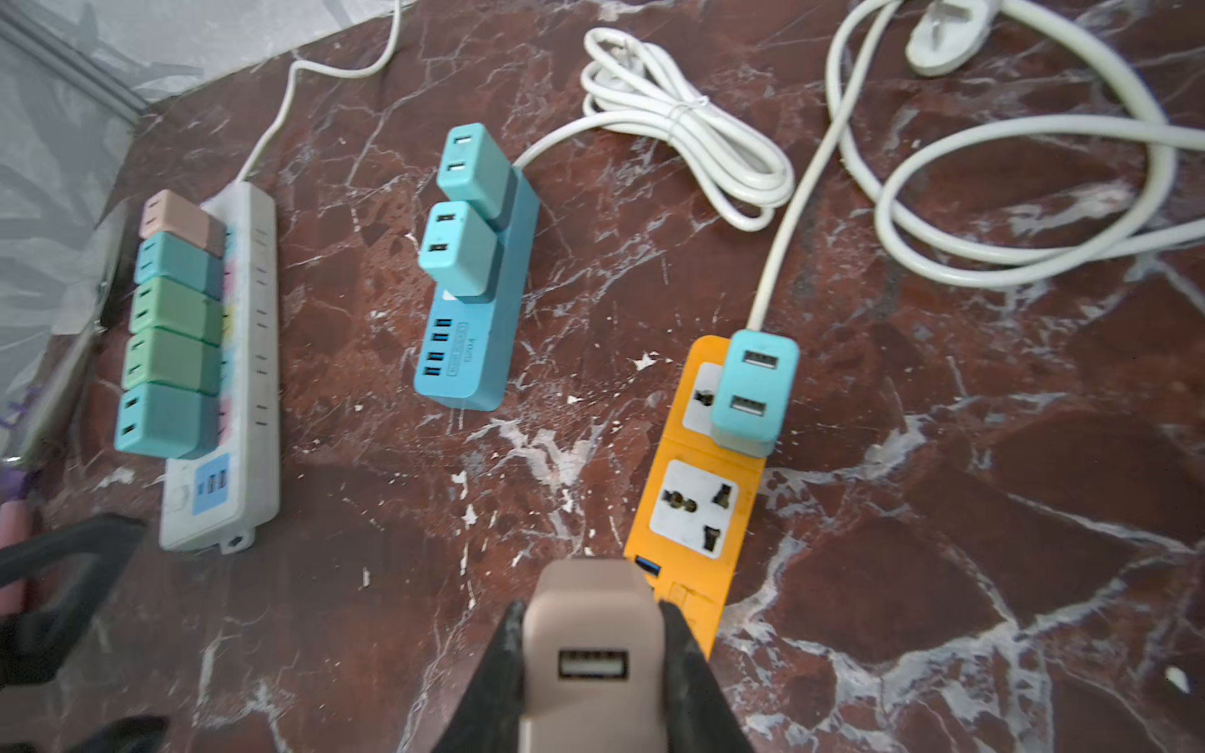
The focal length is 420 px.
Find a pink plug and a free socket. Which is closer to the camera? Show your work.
Pink plug: at (594, 652), depth: about 7.7 cm
Free socket: at (696, 509), depth: about 20.4 cm
Comparison: 7.7 < 20.4
Closer: pink plug
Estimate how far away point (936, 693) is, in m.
0.18
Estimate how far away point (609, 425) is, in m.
0.26
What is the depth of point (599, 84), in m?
0.30
